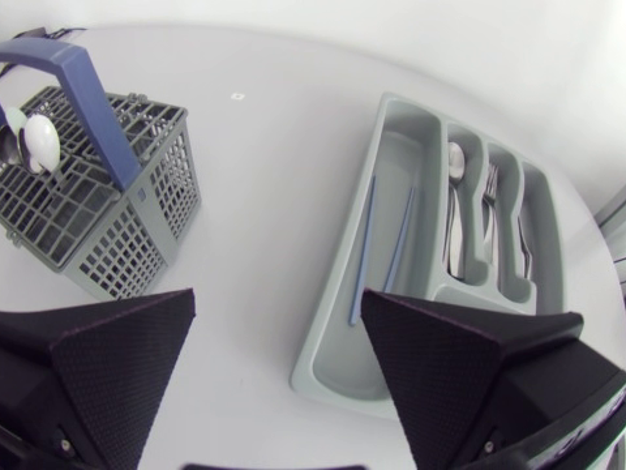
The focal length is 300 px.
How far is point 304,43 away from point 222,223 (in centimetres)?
46.0

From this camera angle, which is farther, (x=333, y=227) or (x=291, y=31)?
(x=291, y=31)

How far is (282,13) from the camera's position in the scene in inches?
19.77

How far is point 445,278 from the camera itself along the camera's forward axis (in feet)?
0.784

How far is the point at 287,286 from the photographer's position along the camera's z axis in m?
0.264

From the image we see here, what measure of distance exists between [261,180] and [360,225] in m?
0.118

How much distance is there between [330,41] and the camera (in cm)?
53.8

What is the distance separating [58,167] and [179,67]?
381 millimetres

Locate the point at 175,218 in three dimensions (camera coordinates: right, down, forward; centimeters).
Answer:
(-11.6, -1.3, 23.3)

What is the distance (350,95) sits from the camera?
0.435 m

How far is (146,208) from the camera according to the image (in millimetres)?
177

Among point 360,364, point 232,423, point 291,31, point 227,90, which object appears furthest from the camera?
point 291,31

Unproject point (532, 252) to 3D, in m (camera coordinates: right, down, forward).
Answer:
(0.298, 0.028, 0.319)

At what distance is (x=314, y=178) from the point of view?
333mm

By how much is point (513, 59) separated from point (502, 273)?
470mm

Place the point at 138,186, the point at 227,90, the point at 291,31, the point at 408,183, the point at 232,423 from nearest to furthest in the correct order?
the point at 138,186
the point at 232,423
the point at 408,183
the point at 227,90
the point at 291,31

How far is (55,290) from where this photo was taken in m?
0.213

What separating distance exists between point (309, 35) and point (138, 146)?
0.535m

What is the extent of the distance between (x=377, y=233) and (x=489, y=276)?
12.6 centimetres

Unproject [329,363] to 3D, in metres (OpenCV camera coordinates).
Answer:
(0.015, 0.108, 0.233)

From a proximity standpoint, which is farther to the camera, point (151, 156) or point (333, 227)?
point (333, 227)

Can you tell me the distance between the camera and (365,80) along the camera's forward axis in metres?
0.472

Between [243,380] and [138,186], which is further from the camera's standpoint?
[243,380]
